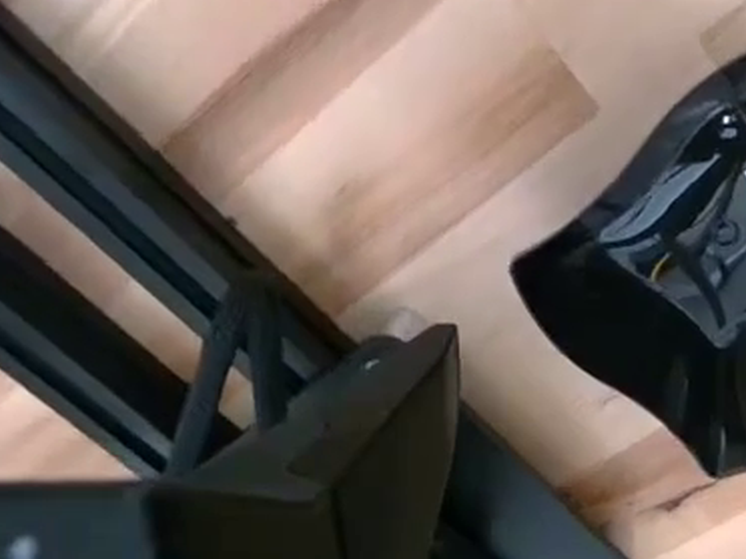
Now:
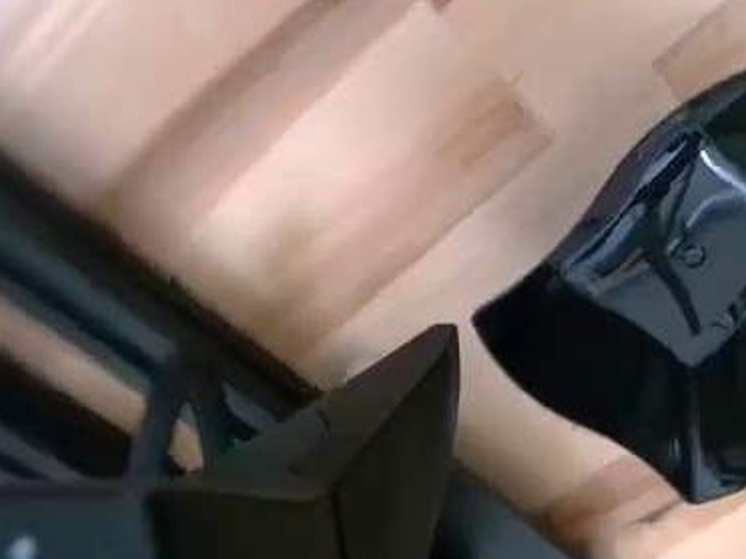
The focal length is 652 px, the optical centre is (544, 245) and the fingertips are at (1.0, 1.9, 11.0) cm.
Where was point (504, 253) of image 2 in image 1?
[545, 217]
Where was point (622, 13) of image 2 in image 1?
out of view
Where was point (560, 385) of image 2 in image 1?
[594, 351]
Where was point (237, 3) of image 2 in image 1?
out of view
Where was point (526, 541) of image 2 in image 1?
[550, 514]
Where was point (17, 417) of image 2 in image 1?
[84, 354]
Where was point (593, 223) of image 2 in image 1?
[630, 190]
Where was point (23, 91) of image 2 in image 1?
[110, 37]
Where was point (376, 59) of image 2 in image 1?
[437, 19]
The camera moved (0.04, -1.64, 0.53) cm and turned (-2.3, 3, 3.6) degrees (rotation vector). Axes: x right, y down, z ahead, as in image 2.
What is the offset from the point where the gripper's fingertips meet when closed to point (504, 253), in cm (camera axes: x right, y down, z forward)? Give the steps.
Match in image 1: (545, 217)
Lens distortion: small
Without the rotation = (545, 217) rotated by (2.3, -3, -3.6) degrees = (508, 192)
Disparity in y = 192 - 253 = -61 px
Pixels from centre = 192 - 245 = -53 px
Depth = (focal length · move down - pixels from centre · move ahead) / disparity = (652 · (-1.64) - (-53) · 0.53) / (-61) = (-1069.28 - (-28.09)) / (-61) = -1041.19 / (-61) = 17.1 cm
Right of the camera = (x - centre x) · depth / focal length = (504 - 544) · 17.1 / 652 = -1.0 cm
Down from the camera = (y - centre y) · depth / focal length = (253 - 245) · 17.1 / 652 = 0.2 cm
Offset = (right, down, depth) - fingertips = (-1.0, 0.2, 17.1) - (1.0, 1.9, 11.0) = (-2.0, -1.7, 6.1) cm
Would the fingertips close on that exact spot? no
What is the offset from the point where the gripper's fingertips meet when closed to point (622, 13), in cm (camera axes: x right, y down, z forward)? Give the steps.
Match in image 1: out of view, so can't triangulate
Depth by eye ≈ 15.0 cm
Right of the camera = (x - centre x) · depth / focal length = (622 - 544) · 15.0 / 652 = 1.8 cm
Down from the camera = (y - centre y) · depth / focal length = (13 - 245) · 15.0 / 652 = -5.3 cm
Offset = (right, down, depth) - fingertips = (1.8, -5.3, 15.0) - (1.0, 1.9, 11.0) = (0.8, -7.2, 4.0) cm
Would the fingertips close on that exact spot? no
